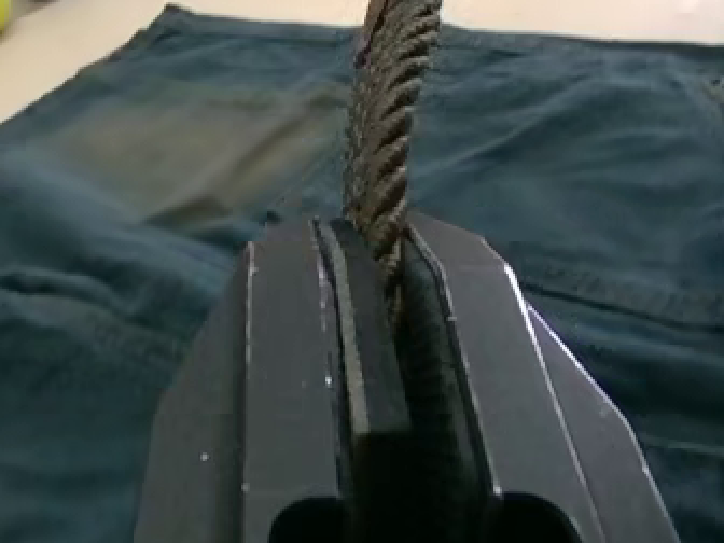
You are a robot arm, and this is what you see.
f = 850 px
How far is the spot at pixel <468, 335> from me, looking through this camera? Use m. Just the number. 0.070
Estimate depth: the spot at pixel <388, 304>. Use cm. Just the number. 7.9
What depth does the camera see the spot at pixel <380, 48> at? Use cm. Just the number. 9.9
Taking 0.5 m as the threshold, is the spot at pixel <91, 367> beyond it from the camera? no
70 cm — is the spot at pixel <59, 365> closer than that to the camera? yes
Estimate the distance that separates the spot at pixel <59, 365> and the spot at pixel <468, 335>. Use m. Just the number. 0.244
